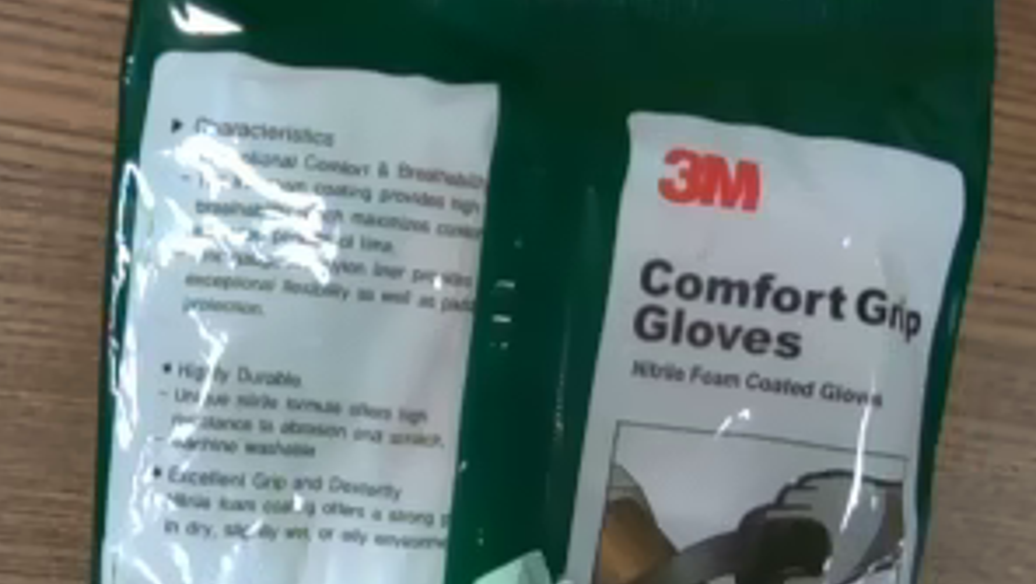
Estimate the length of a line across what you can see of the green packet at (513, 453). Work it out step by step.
Real size ~ 12.9 cm
Edges: (104, 415), (926, 493)
Apparent size = sqrt((926 - 104)**2 + (493 - 415)**2) = 826 px
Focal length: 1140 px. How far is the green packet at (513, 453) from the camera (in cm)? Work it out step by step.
Distance from the camera = focal length * real size / apparent size = 1140 * 12.9 / 826 = 17.8 cm
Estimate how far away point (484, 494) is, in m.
0.172
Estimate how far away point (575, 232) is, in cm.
16.9
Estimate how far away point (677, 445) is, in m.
0.174
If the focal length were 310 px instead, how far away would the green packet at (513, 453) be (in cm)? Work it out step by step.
Distance from the camera = focal length * real size / apparent size = 310 * 12.9 / 826 = 4.8 cm
